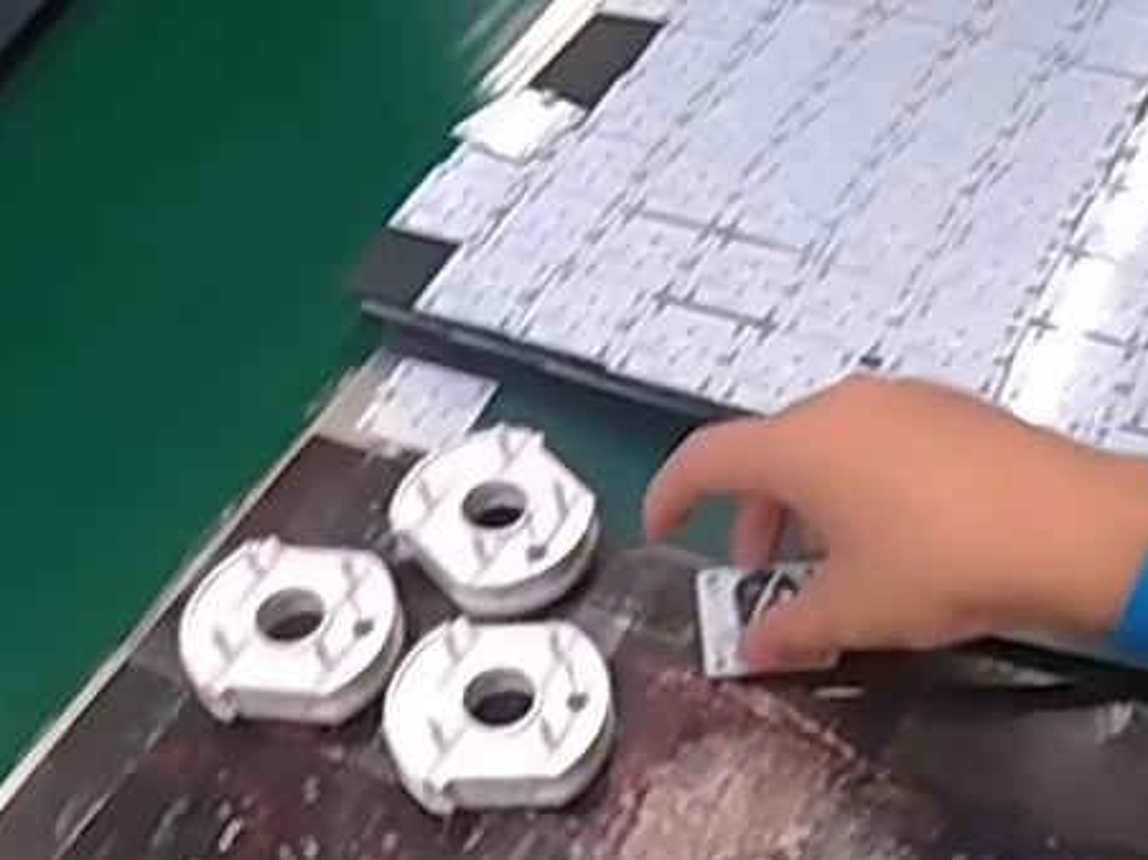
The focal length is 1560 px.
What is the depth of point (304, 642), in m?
0.519
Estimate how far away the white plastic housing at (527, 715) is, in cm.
50.7
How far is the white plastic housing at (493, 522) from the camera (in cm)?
55.6
